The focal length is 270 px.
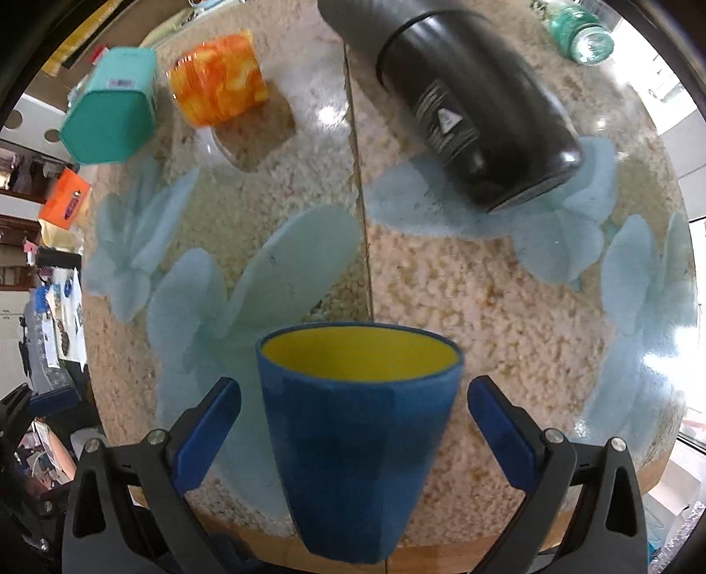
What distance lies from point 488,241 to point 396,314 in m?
0.062

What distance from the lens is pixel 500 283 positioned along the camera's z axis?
0.417 ft

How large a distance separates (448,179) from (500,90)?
0.066m

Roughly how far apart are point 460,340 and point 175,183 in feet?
0.728

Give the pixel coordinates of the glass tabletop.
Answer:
[662,366]

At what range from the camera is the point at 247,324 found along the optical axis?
0.148 meters

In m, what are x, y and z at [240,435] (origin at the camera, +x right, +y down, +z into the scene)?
(-0.076, 0.089, 0.151)

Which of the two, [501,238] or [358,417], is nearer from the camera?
[358,417]

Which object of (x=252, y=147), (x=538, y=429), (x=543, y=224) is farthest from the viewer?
(x=252, y=147)

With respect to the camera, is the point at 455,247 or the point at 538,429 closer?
the point at 538,429

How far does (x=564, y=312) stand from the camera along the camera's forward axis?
120mm

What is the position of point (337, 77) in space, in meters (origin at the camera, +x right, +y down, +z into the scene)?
(-0.012, -0.153, 0.140)

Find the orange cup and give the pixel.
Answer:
[219, 84]

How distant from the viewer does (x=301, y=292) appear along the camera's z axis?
143mm

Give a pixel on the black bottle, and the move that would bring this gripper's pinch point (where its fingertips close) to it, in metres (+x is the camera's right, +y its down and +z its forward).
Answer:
(467, 102), offset (0.040, -0.109, -0.056)

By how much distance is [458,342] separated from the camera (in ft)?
0.428

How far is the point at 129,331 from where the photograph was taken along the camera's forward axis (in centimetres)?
16.8

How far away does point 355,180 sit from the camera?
0.138 meters

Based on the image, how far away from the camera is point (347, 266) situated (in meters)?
0.139

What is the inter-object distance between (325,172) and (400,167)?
42mm
